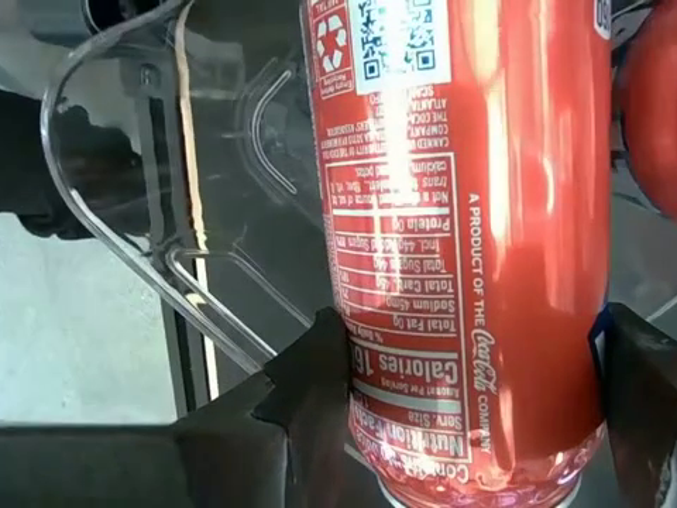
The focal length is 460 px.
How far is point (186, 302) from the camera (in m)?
0.238
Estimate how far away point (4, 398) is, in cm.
118.6
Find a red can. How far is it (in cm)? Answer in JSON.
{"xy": [461, 83], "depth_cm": 7.0}
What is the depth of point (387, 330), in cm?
8.2
